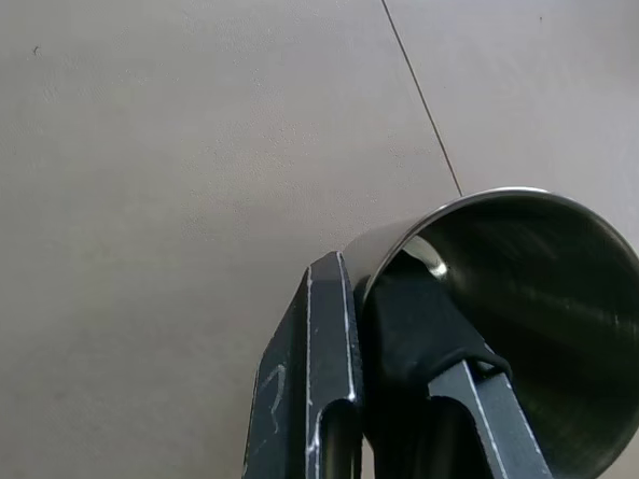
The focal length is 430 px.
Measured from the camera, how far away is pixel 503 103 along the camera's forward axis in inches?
7.65

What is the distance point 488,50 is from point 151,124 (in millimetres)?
151

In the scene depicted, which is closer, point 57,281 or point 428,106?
point 57,281

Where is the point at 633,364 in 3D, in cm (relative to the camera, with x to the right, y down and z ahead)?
(6.2, 2.5, 8.4)

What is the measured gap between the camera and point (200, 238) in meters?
0.145

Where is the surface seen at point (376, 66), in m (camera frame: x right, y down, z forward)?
(0.023, -0.071, 0.173)

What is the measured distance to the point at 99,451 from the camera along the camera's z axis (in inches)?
5.03

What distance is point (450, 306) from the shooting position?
6.6 centimetres

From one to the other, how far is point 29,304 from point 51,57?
0.256 feet

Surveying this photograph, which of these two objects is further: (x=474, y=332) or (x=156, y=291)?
(x=156, y=291)

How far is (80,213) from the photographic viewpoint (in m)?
0.133

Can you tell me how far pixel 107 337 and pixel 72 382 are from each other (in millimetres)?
16

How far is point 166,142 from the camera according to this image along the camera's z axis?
14.3 cm

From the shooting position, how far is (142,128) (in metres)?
0.141

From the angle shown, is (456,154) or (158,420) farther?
(456,154)

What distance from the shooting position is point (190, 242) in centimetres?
14.3

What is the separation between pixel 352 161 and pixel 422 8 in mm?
78

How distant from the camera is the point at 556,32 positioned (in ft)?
0.682

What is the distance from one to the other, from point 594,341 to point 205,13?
6.10 inches

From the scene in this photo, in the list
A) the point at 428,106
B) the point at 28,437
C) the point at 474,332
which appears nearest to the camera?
the point at 474,332

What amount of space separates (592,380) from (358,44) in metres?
0.142

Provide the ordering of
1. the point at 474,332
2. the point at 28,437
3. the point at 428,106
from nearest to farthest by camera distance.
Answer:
the point at 474,332, the point at 28,437, the point at 428,106

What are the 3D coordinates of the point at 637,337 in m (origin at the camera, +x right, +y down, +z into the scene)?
(0.063, 0.019, 0.083)
